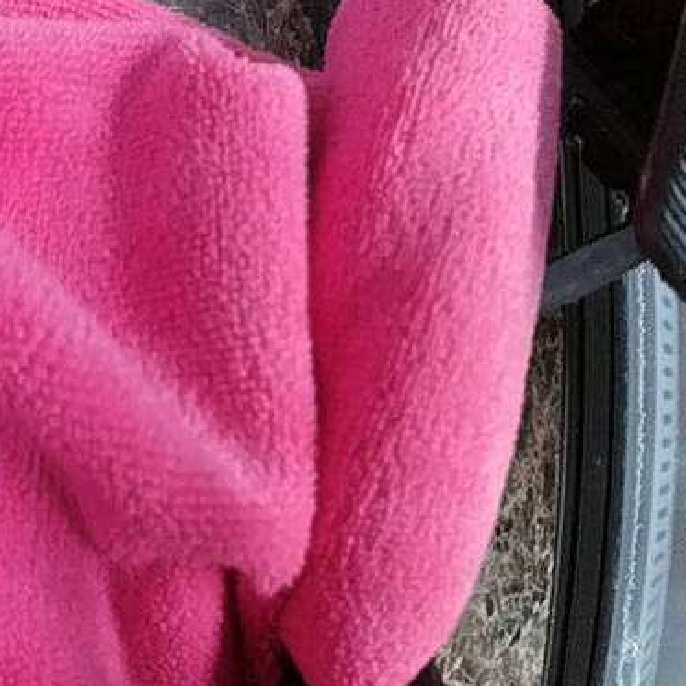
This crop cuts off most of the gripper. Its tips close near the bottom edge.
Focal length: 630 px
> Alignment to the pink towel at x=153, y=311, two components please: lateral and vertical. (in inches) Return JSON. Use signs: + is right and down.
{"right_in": -1.1, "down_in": -2.2}
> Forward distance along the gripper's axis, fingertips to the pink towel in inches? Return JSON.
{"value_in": 0.4}
